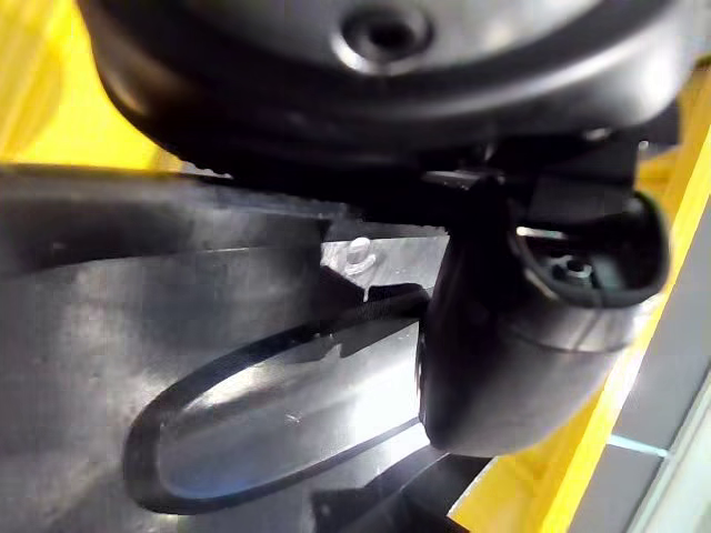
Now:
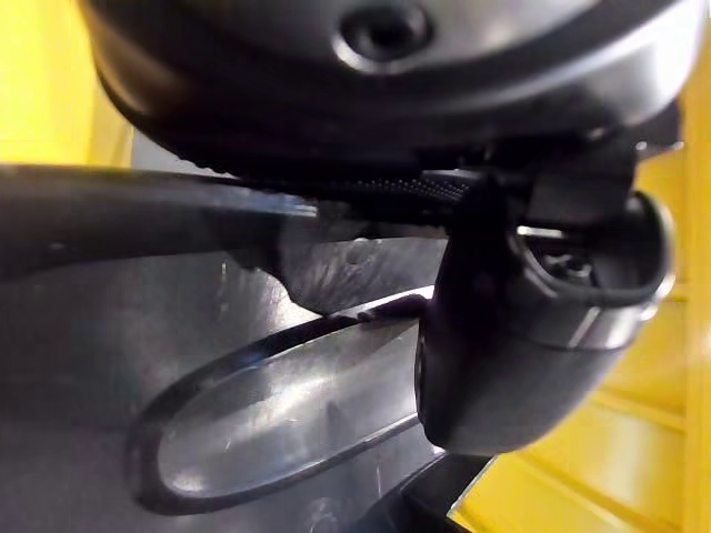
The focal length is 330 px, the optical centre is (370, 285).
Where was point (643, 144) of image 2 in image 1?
on the gripper
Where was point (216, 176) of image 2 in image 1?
on the gripper
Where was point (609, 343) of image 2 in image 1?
on the gripper
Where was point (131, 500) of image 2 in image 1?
on the gripper
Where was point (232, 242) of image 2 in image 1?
on the gripper
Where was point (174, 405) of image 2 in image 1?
on the gripper
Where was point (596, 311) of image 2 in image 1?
on the gripper
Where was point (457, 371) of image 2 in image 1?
on the gripper
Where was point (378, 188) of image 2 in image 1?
on the gripper
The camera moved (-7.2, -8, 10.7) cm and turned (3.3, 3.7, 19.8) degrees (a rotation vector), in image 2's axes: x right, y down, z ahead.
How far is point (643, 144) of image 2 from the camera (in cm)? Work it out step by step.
In image 1: it moves with the camera, so can't triangulate
Depth ≈ 4.8 cm
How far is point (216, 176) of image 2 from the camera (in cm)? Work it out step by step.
In image 1: it moves with the camera, so can't triangulate
Depth ≈ 6.3 cm
